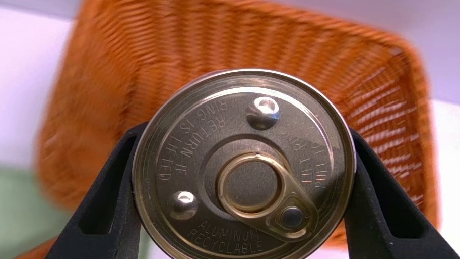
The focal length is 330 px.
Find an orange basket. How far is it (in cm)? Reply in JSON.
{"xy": [169, 29], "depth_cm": 30.5}
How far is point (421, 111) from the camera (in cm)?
27.2
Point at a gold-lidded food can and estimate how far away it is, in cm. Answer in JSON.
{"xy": [245, 165], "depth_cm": 9.5}
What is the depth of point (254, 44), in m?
0.310
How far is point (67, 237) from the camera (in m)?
0.078
